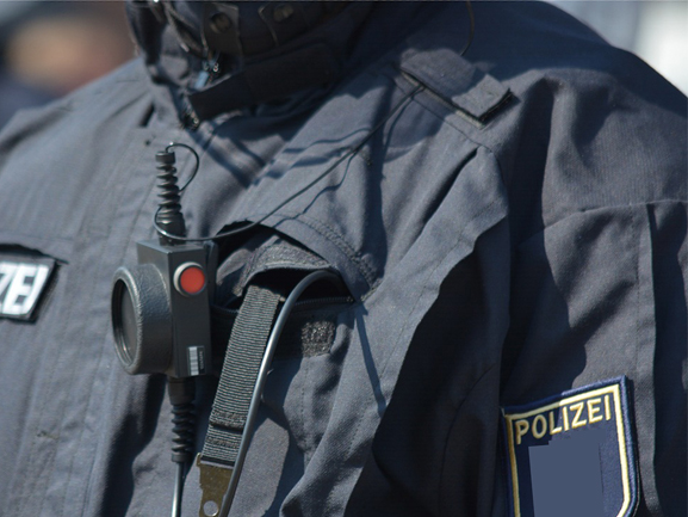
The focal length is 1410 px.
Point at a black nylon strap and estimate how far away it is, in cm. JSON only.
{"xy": [239, 375], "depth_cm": 79.2}
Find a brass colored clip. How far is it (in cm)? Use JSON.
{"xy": [212, 490], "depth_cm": 79.6}
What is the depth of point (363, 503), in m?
0.79
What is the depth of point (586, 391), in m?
0.76
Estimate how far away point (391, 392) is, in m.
0.76
